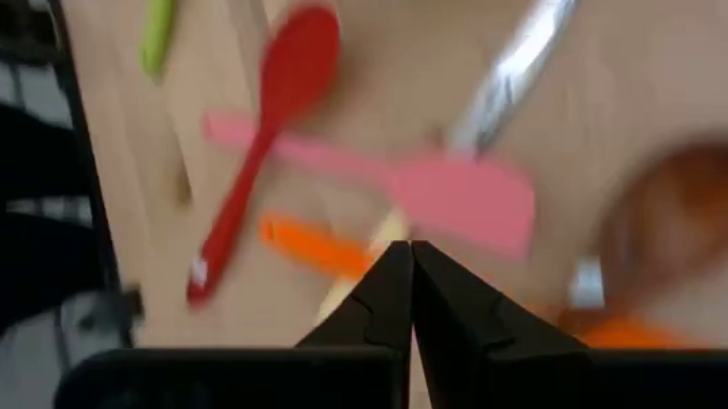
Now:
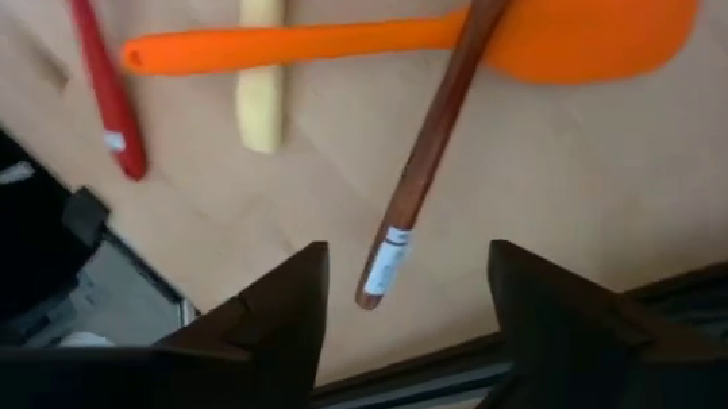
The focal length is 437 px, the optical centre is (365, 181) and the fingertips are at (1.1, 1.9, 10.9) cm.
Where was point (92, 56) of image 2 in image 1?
[233, 207]
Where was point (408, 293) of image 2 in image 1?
out of view
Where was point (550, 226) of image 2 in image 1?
out of view
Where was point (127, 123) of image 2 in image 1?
[218, 259]
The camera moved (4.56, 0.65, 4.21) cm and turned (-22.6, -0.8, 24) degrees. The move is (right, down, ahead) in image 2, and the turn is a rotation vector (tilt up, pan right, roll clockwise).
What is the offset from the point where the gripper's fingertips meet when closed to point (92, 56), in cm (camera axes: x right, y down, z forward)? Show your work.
Same point in image 1: (233, 207)
Lens distortion: small
With the camera's turn undone = (233, 207) rotated by (22.6, 0.8, -24) degrees = (222, 88)
Disparity in x = 222 - 92 = 130 px
Pixels from centre = 222 - 365 = -143 px
Depth = (focal length * move right - pixels from centre * move ahead) / disparity = (437 * 4.56 - (-143) * 4.21) / 130 = (1992.72 - (-602.03)) / 130 = 2594.75 / 130 = 20.0 cm
Right of the camera: about -12.7 cm
Down from the camera: about -5.8 cm
Offset = (right, down, depth) - fingertips = (-12.7, -5.8, 20.0) - (1.1, 1.9, 10.9) = (-13.8, -7.7, 9.1) cm
Between the fingers? no
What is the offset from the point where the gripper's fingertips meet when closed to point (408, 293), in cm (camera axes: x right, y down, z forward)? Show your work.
Same point in image 1: out of view, so can't triangulate
Depth: about 22.4 cm
Right of the camera = (x - centre x) * depth / focal length = (408 - 365) * 22.4 / 437 = 2.2 cm
Down from the camera = (y - centre y) * depth / focal length = (293 - 181) * 22.4 / 437 = 5.7 cm
Offset = (right, down, depth) - fingertips = (2.2, 5.7, 22.4) - (1.1, 1.9, 10.9) = (1.1, 3.8, 11.5) cm
Between the fingers? no
